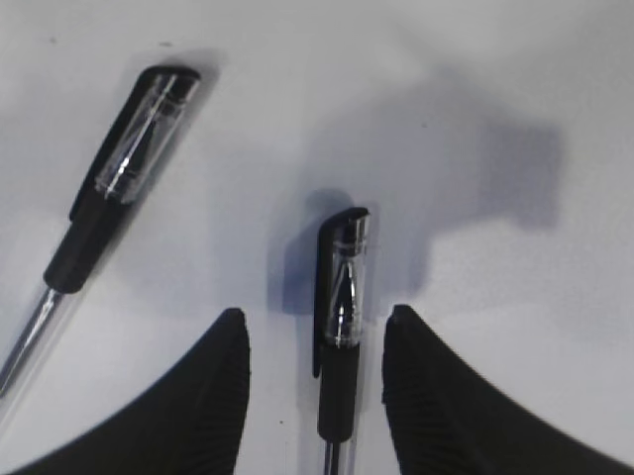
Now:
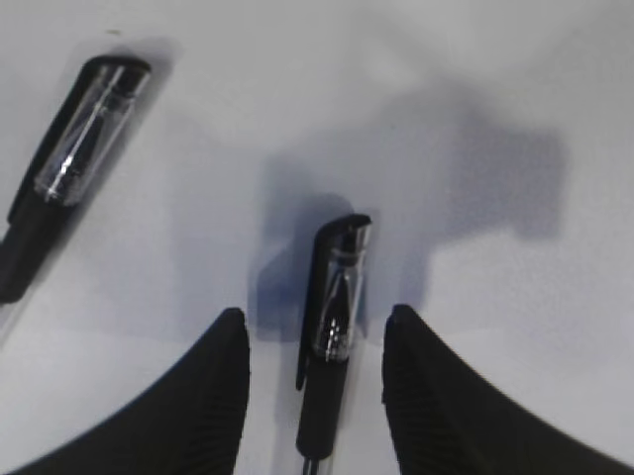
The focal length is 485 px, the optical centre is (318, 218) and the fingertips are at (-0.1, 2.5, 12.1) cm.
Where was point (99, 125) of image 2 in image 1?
[153, 129]
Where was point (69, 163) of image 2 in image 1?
[126, 164]
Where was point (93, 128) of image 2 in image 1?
[148, 131]
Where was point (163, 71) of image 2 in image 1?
[211, 78]
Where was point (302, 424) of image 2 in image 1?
[321, 409]
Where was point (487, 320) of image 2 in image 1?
[490, 305]
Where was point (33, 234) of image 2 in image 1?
[92, 229]
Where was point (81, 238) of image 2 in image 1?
[135, 232]
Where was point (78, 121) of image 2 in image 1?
[135, 126]
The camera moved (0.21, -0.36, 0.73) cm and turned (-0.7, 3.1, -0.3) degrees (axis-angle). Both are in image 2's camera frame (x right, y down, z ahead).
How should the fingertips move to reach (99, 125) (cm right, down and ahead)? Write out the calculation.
Match in image 1: (153, 129)
Lens distortion: small
Corrected for the turn = (153, 129) rotated by (0.7, -3.1, 0.3) degrees = (123, 120)
Parallax in x = 123 - 99 = 24 px
Pixels from centre = 123 - 318 = -195 px
Depth = (focal length · move right - pixels from centre · move ahead) / parallax = (485 · 0.21 - (-195) · 0.73) / 24 = (101.85 - (-142.35)) / 24 = 244.2 / 24 = 10.2 cm
Right of the camera = (x - centre x) · depth / focal length = (99 - 318) · 10.2 / 485 = -4.6 cm
Down from the camera = (y - centre y) · depth / focal length = (125 - 218) · 10.2 / 485 = -2.0 cm
Offset = (right, down, depth) - fingertips = (-4.6, -2.0, 10.2) - (-0.1, 2.5, 12.1) = (-4.5, -4.5, -1.9) cm
Between the fingers? no
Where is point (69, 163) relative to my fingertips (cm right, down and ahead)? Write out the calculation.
Match in image 1: (126, 164)
Lens distortion: small
Corrected for the turn = (126, 164) rotated by (0.7, -3.1, 0.3) degrees = (95, 156)
Parallax in x = 95 - 69 = 26 px
Pixels from centre = 95 - 318 = -223 px
Depth = (focal length · move right - pixels from centre · move ahead) / parallax = (485 · 0.21 - (-223) · 0.73) / 26 = (101.85 - (-162.79)) / 26 = 264.64 / 26 = 10.2 cm
Right of the camera = (x - centre x) · depth / focal length = (69 - 318) · 10.2 / 485 = -5.2 cm
Down from the camera = (y - centre y) · depth / focal length = (163 - 218) · 10.2 / 485 = -1.2 cm
Offset = (right, down, depth) - fingertips = (-5.2, -1.2, 10.2) - (-0.1, 2.5, 12.1) = (-5.1, -3.7, -1.9) cm
Between the fingers? no
